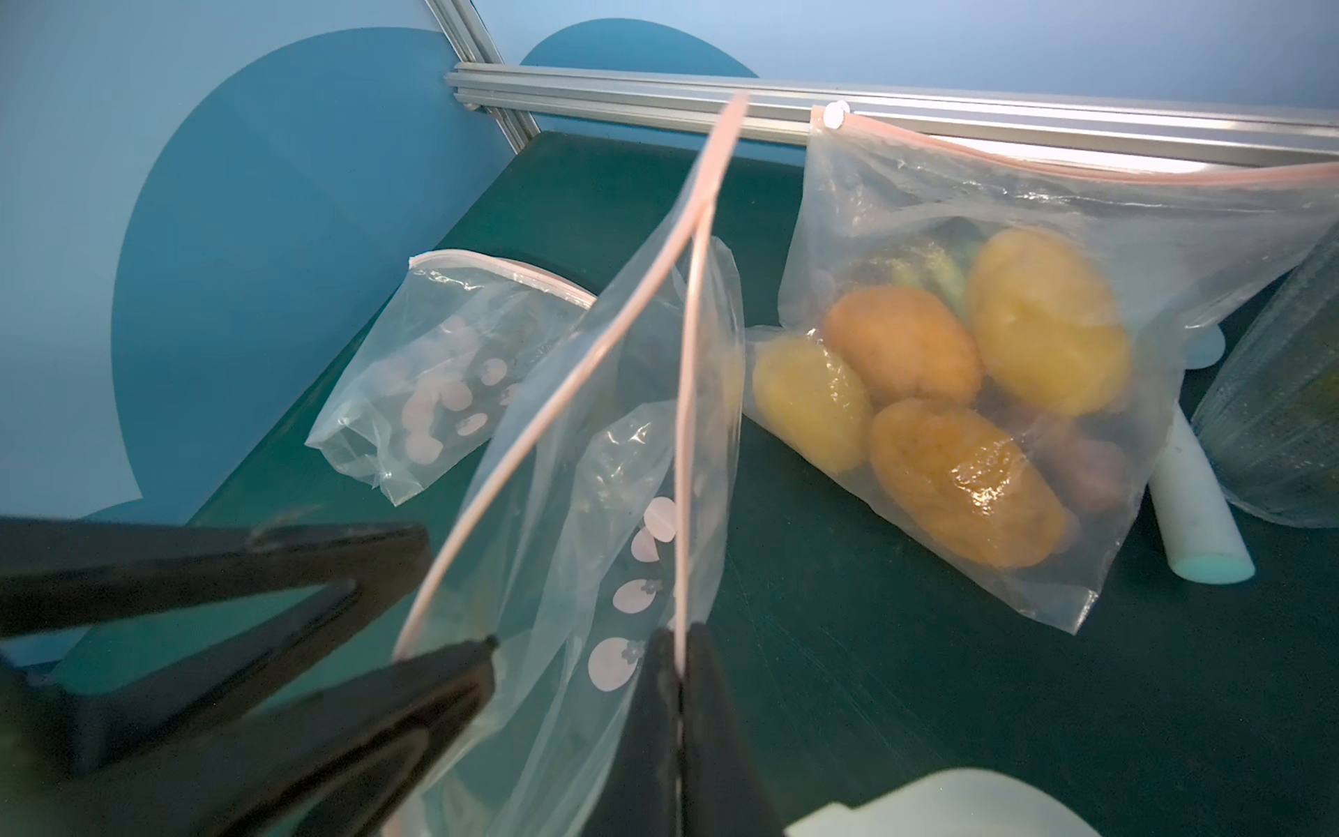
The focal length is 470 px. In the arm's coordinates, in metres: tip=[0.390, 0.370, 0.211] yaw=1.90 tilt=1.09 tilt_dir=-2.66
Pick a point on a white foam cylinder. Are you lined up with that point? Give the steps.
White foam cylinder: at (1195, 508)
Going straight down, the gripper lands at: (770, 714)
Gap right in the image: about 0.204 m
Gap up in the image: about 0.072 m
Image right, in the arm's axes = (cos(yaw), sin(yaw)) = (cos(1.90), sin(1.90)) = (-0.323, 0.946)
Image up, in the arm's axes = (-sin(yaw), cos(yaw)) = (-0.946, -0.323)
Move = gap right * image right + gap up * image up = 0.204 * (-0.323, 0.946) + 0.072 * (-0.946, -0.323) = (-0.134, 0.170) m
New position = tip + move = (0.390, 0.370) + (-0.134, 0.170) = (0.256, 0.540) m
Length of the move = sqrt((-0.134)^2 + 0.170^2) = 0.216 m
Lined up (within 0.02 m)? 0.216 >= 0.02, so no
